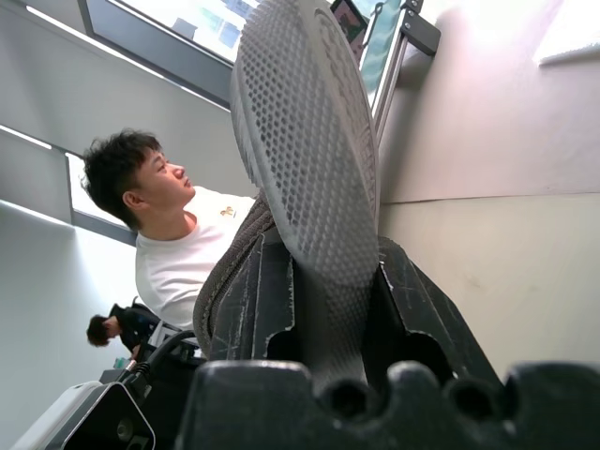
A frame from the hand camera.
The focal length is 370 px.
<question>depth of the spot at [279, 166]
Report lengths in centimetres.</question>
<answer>6.6</answer>
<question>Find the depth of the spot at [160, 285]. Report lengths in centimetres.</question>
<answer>85.6</answer>
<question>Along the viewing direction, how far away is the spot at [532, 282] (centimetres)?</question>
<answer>24.8</answer>
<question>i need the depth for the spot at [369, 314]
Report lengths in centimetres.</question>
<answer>7.0</answer>
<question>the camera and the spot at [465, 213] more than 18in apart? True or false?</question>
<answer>False</answer>
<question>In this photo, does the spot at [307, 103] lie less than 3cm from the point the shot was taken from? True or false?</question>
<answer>False</answer>
